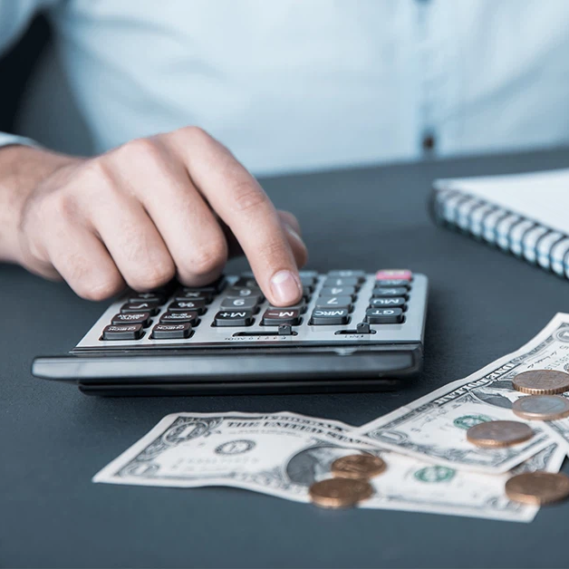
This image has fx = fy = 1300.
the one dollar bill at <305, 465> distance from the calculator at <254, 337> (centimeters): 7
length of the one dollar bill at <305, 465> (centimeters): 14
